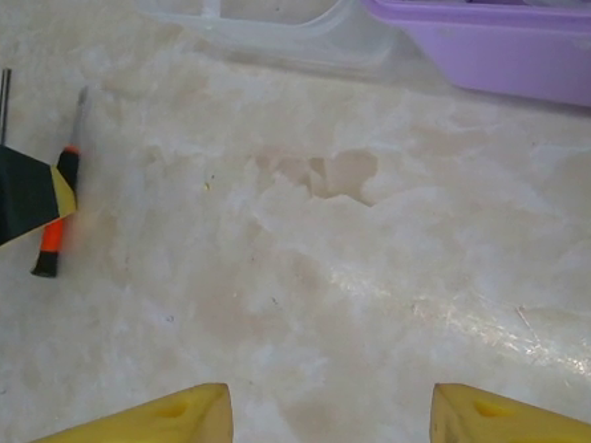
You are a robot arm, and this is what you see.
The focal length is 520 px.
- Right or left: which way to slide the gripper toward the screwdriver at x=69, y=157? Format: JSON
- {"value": "left"}
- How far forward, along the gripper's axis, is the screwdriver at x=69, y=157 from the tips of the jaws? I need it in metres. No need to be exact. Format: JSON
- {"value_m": 0.29}
